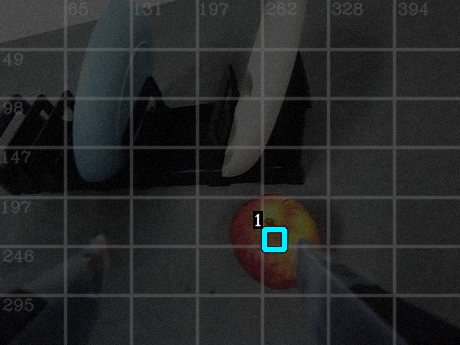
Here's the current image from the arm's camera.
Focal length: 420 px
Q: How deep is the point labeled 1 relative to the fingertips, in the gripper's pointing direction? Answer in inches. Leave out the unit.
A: 6.3
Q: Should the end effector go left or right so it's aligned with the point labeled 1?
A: right
